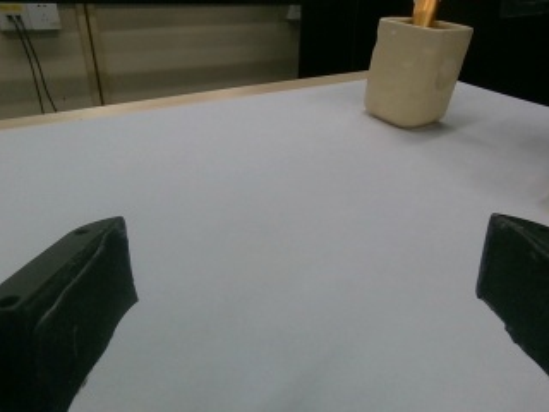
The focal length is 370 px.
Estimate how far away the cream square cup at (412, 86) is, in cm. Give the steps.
Real size ≈ 10.1 cm
Edge pixels: (404, 125), (425, 28)
Size in pixels = √((425 − 404)² + (125 − 28)²) = 99 px
Depth = focal length × real size / size in pixels = 370 × 10.1 / 99 = 37.7 cm
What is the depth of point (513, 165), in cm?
37.2
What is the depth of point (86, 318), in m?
0.074
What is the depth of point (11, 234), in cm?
23.5
